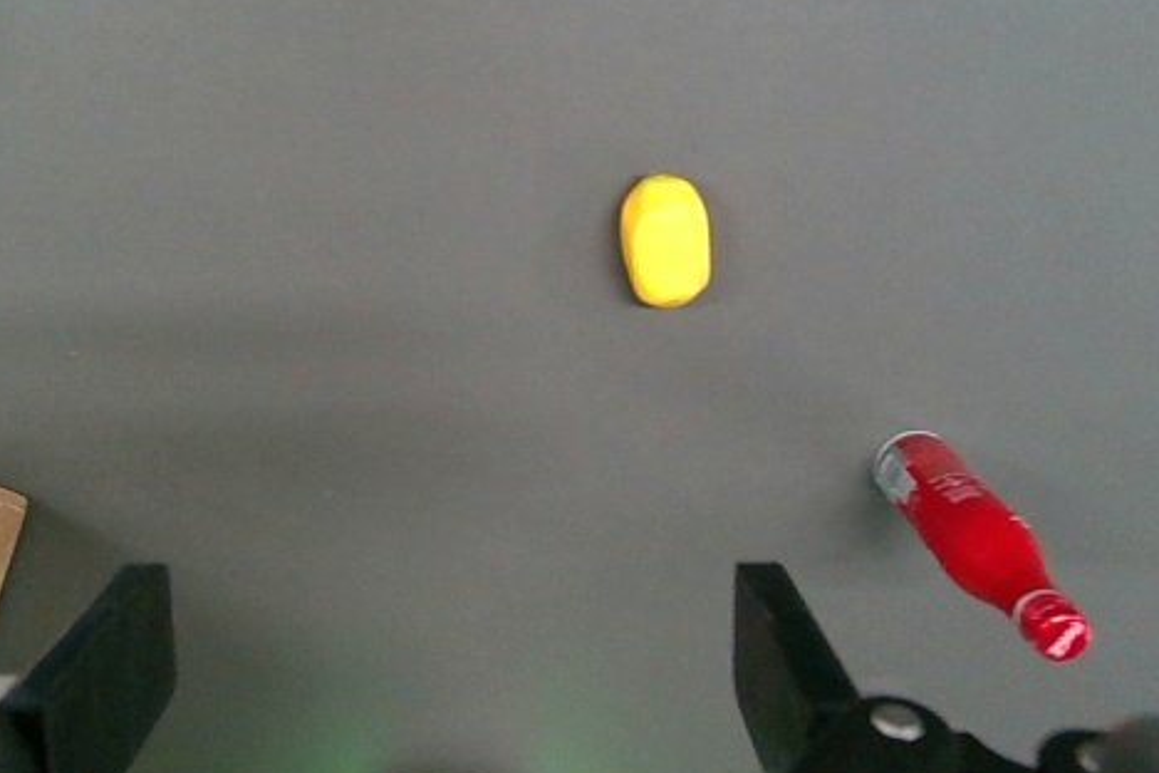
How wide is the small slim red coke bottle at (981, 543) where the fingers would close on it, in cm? I'd estimate 5.1 cm.
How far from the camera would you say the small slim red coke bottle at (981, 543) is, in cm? The camera is 50.6 cm from the small slim red coke bottle at (981, 543).
